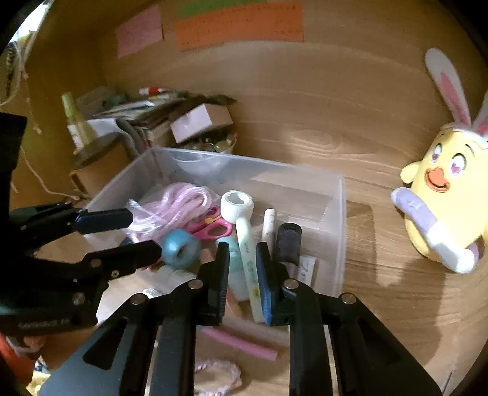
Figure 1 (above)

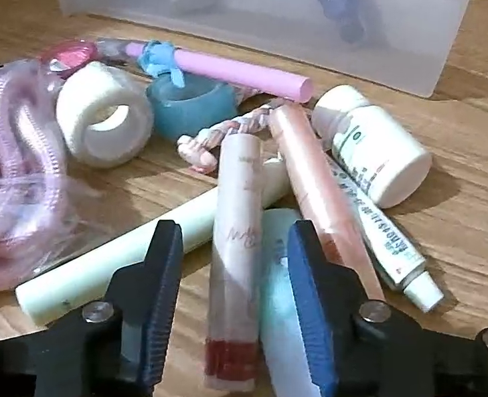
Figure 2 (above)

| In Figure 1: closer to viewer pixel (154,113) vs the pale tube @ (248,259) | The pale tube @ (248,259). |
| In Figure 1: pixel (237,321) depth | 15.1 cm. |
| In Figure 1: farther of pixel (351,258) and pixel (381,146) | Pixel (381,146). |
